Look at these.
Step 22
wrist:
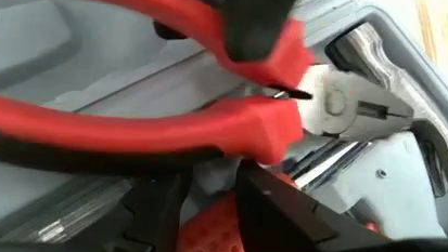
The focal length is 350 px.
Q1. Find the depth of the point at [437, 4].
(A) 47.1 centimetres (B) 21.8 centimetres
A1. B

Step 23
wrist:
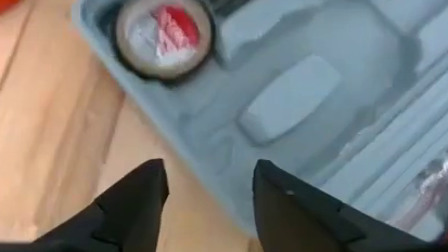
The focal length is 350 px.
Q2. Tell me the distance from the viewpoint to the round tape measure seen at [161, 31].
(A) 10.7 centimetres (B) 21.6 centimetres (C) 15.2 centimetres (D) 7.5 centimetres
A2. C

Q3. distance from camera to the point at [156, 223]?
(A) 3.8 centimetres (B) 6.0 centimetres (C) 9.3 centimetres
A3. C

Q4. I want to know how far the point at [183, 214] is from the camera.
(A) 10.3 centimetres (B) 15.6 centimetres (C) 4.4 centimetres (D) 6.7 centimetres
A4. B

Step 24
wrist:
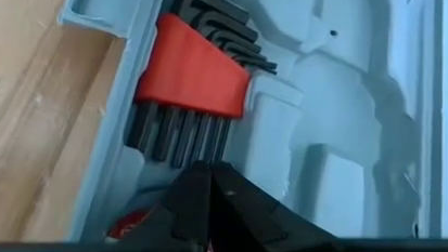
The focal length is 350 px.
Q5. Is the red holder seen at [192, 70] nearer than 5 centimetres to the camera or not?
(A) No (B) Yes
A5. A

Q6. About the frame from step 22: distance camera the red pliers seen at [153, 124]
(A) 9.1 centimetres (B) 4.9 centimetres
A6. A

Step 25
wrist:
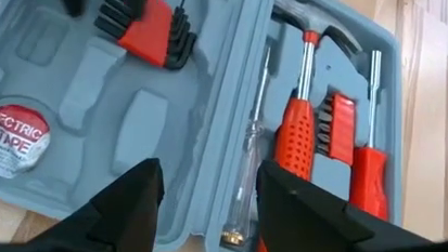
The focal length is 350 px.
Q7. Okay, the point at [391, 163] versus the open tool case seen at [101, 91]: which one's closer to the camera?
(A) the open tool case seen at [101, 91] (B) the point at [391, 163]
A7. A

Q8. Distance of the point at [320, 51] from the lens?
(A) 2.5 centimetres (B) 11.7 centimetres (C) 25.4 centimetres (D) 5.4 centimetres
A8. C

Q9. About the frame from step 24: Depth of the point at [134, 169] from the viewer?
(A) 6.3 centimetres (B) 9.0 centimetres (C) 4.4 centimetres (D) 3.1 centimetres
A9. B

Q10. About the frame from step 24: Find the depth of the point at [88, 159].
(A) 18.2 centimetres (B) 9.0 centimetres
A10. B

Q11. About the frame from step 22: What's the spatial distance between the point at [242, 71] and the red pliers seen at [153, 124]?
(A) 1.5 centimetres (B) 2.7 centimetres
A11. B

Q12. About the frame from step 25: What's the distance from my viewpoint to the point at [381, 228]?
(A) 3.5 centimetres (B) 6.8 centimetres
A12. B

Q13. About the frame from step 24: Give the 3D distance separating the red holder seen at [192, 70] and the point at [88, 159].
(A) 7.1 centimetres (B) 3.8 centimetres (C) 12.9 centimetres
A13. B

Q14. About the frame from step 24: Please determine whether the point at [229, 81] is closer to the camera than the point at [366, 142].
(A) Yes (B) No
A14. A

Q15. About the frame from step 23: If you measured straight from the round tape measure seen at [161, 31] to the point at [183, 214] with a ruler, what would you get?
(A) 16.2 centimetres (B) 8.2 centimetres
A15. B

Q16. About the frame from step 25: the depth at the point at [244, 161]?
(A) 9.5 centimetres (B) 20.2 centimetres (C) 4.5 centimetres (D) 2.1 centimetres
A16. B

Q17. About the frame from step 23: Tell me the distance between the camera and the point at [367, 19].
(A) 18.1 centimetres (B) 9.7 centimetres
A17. A

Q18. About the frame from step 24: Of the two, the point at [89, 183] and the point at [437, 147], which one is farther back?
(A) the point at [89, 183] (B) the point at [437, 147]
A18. B

